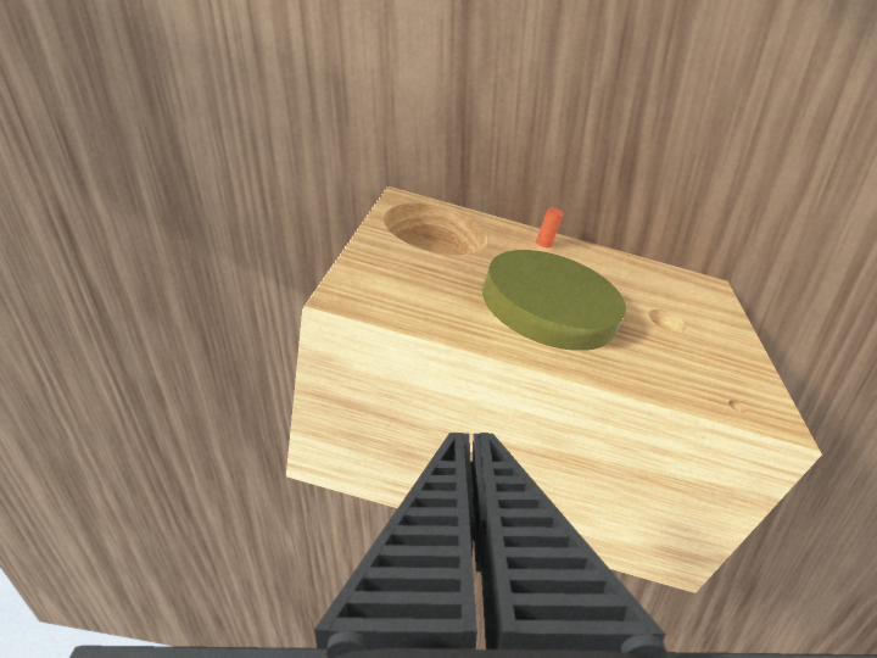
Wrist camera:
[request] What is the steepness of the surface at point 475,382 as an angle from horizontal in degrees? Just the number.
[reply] 0
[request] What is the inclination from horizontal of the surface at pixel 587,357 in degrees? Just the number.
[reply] 90
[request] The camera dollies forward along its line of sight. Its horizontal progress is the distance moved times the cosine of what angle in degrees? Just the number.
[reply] 55
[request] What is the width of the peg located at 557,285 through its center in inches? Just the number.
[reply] 2
